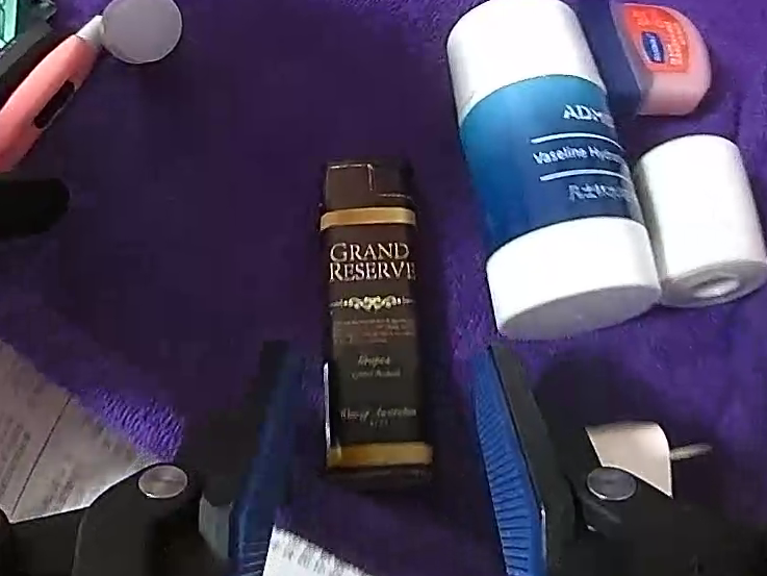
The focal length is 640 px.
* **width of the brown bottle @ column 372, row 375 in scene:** 20 millimeters
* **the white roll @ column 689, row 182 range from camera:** 128 millimeters
